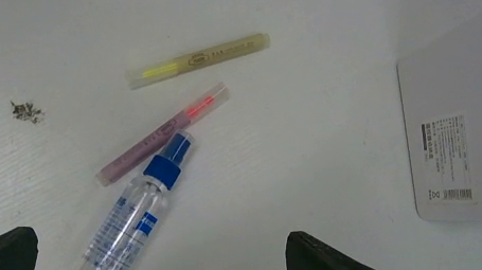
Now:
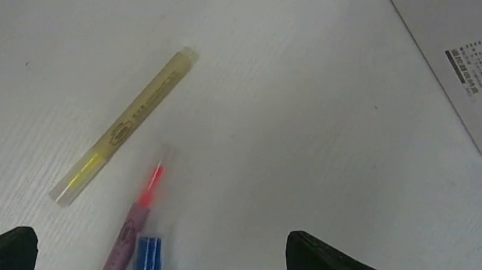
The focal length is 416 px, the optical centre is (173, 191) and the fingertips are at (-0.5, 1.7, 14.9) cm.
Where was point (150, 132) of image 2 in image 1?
[213, 75]
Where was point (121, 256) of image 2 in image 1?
[155, 141]
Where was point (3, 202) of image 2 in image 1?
[90, 60]
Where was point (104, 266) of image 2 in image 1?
[138, 142]
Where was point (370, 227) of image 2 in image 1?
[329, 221]
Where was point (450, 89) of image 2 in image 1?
[414, 155]
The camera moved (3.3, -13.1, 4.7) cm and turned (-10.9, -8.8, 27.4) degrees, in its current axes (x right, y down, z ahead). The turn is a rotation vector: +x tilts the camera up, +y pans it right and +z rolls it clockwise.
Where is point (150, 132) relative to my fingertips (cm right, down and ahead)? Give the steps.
Same point in image 1: (213, 75)
Lens distortion: small
Without the rotation = (213, 75) rotated by (10.9, 8.8, -27.4) degrees = (198, -38)
Disparity in y = -38 - 132 = -170 px
Pixels from centre = -38 - 191 = -229 px
Depth = (focal length * move down - pixels from centre * move ahead) / disparity = (416 * (-13.1) - (-229) * 4.7) / (-170) = (-5449.6 - (-1076.3)) / (-170) = -4373.3 / (-170) = 25.7 cm
Right of the camera = (x - centre x) * depth / focal length = (150 - 173) * 25.7 / 416 = -1.4 cm
Down from the camera = (y - centre y) * depth / focal length = (132 - 191) * 25.7 / 416 = -3.6 cm
Offset = (right, down, depth) - fingertips = (-1.4, -3.6, 25.7) - (-0.5, 1.7, 14.9) = (-0.9, -5.3, 10.8) cm
Is that point where the fingertips would close? no
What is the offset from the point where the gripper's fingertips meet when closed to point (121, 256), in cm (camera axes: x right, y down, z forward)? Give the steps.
Same point in image 1: (155, 141)
Lens distortion: small
Without the rotation = (155, 141) rotated by (10.9, 8.8, -27.4) degrees = (176, 60)
Disparity in y = 60 - 256 = -196 px
Pixels from centre = 60 - 191 = -131 px
Depth = (focal length * move down - pixels from centre * move ahead) / disparity = (416 * (-13.1) - (-131) * 4.7) / (-196) = (-5449.6 - (-615.7)) / (-196) = -4833.9 / (-196) = 24.7 cm
Right of the camera = (x - centre x) * depth / focal length = (121 - 173) * 24.7 / 416 = -3.1 cm
Down from the camera = (y - centre y) * depth / focal length = (256 - 191) * 24.7 / 416 = 3.9 cm
Offset = (right, down, depth) - fingertips = (-3.1, 3.9, 24.7) - (-0.5, 1.7, 14.9) = (-2.6, 2.2, 9.8) cm
Is that point where the fingertips would close? no
